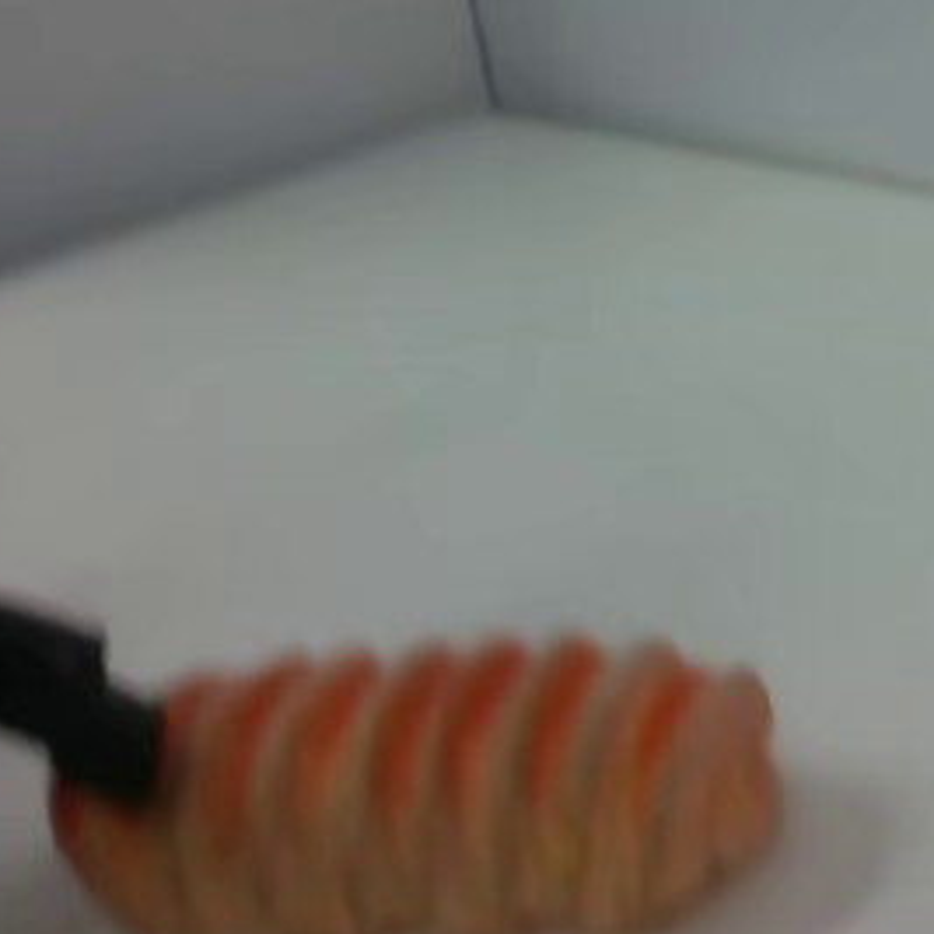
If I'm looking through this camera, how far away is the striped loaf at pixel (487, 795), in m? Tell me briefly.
Along the camera's viewing axis, the striped loaf at pixel (487, 795) is 0.390 meters out.
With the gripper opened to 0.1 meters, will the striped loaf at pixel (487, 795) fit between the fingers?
yes
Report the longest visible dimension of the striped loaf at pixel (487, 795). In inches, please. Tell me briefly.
The length of the striped loaf at pixel (487, 795) is about 5.7 inches.
